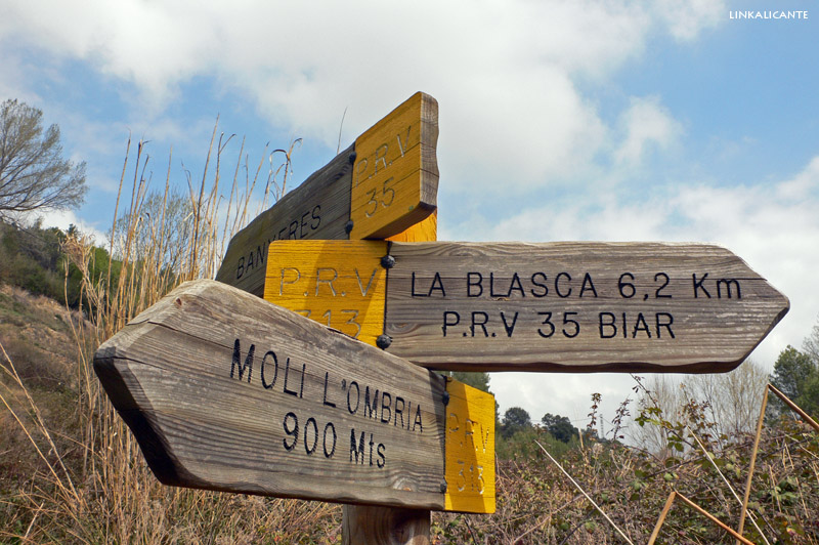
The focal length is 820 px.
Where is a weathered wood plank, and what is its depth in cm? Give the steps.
Location: (555, 302)
Edges: (272, 294), (780, 315)
Size in the image = √((780 − 272)² + (315 − 294)²) = 508 px
True size ≈ 58.0 cm
Depth = focal length × true size / size in the image = 820 × 58.0 / 508 = 93.6 cm
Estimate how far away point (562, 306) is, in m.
0.94
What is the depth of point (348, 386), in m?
0.81
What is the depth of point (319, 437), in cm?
76.6
